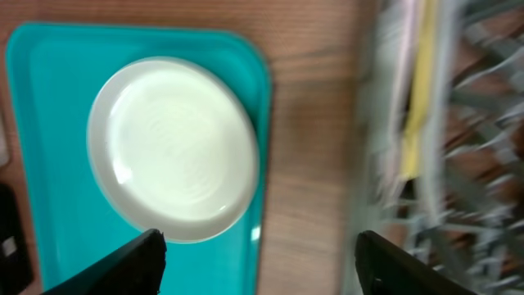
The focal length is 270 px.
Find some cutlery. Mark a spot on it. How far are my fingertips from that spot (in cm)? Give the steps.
Where the fingertips would meet: pixel (259, 244), depth ≈ 9.5 cm
Cutlery: pixel (422, 90), depth ≈ 18.6 cm
Forward = object depth - fingertip depth = 18.6 - 9.5 = 9.1 cm
Right of the fingertips ≈ 11.5 cm
Down from the fingertips ≈ -7.4 cm
Total distance = √(forward² + right² + down²) = √(9.1² + 11.5² + (-7.4)²) = 16.4 cm
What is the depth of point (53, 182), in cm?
33.7
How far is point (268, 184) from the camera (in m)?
0.264
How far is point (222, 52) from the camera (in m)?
0.238
